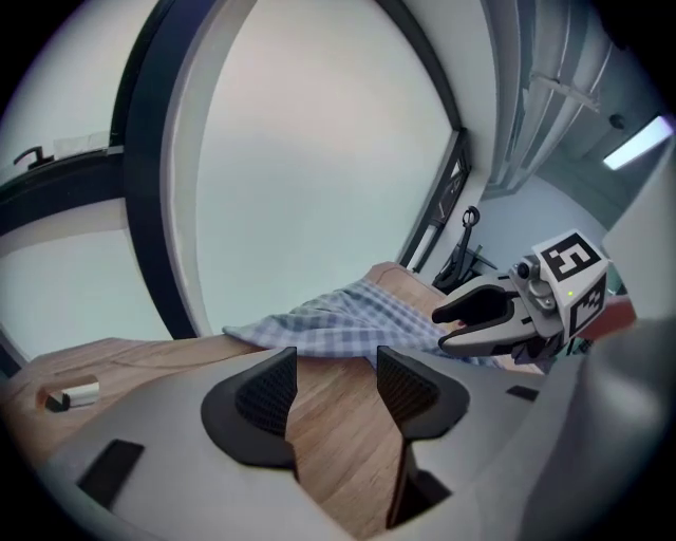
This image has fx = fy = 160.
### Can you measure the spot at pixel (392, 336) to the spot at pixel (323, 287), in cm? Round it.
81 centimeters

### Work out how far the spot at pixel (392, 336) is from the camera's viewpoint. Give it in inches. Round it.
7 inches

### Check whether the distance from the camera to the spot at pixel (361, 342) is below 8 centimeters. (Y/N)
N

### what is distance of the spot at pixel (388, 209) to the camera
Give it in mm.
971 millimeters

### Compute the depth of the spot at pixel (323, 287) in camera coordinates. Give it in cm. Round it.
97 centimeters

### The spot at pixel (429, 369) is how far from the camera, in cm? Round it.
6 centimeters

